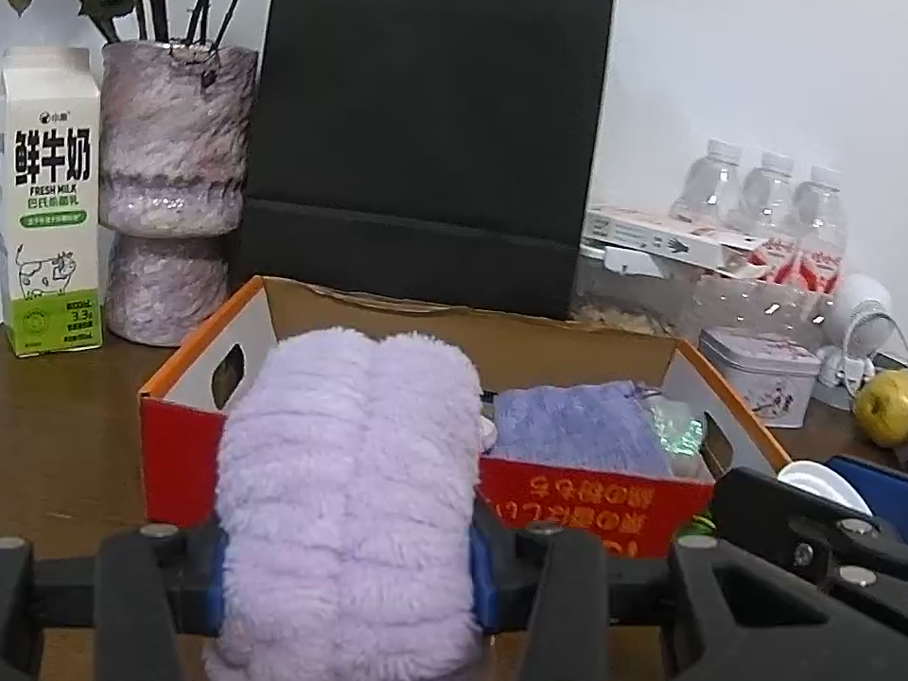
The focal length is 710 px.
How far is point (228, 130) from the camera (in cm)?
51.1
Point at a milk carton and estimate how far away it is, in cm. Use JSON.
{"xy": [45, 103], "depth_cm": 45.2}
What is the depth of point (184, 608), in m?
0.098
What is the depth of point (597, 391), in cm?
41.5
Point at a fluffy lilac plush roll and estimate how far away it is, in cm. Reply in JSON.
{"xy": [350, 448], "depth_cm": 11.8}
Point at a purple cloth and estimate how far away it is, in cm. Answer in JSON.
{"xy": [597, 427], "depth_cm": 37.2}
